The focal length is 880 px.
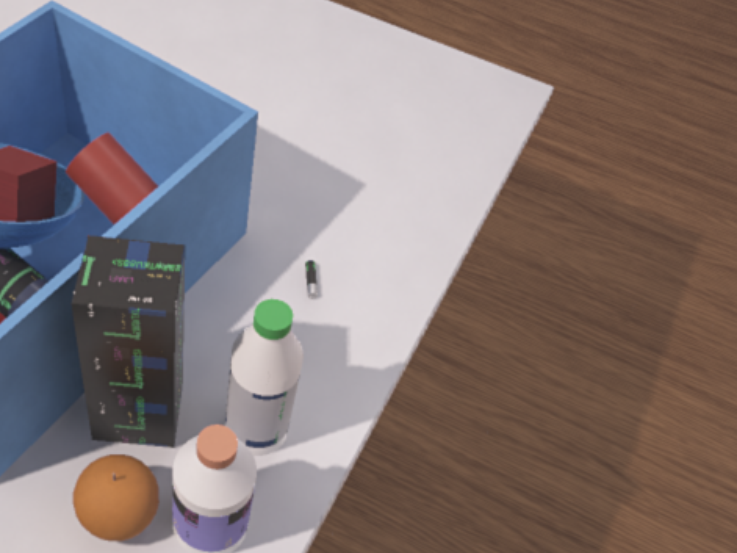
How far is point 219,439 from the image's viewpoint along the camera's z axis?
0.634m

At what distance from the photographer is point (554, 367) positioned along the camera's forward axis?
1843 millimetres

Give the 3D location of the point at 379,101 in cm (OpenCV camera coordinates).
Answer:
(1.2, -21.9, 112.8)

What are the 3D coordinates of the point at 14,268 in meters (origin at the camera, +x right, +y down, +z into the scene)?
(-0.319, -0.008, 0.768)

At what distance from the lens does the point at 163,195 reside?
738mm

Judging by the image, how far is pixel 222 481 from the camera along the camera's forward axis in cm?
64.0

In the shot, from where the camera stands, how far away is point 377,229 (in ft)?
3.246

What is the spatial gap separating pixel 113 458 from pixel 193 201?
0.243m

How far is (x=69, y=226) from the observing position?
91.2 cm

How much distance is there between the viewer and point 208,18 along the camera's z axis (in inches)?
46.45

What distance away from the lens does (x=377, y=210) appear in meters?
1.008

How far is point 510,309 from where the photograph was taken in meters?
1.919

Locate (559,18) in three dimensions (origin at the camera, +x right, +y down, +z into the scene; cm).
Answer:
(53.3, -73.1, 263.5)
